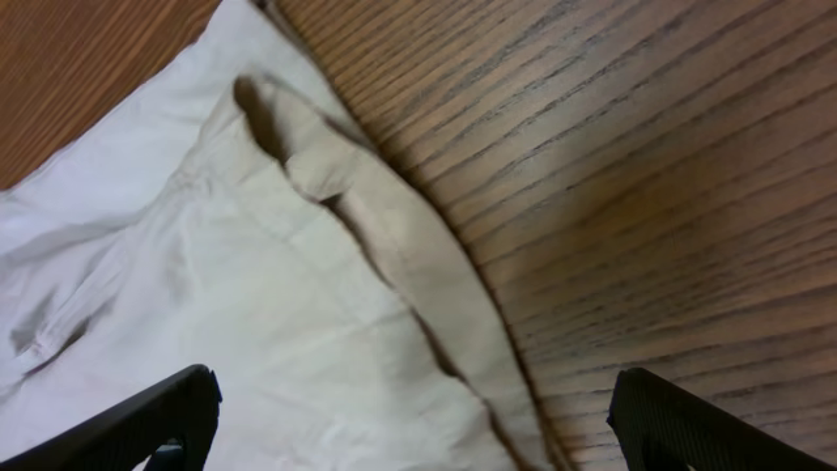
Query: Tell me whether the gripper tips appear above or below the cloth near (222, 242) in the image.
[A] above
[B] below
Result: [B]
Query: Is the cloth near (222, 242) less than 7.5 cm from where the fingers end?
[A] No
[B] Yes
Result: [A]
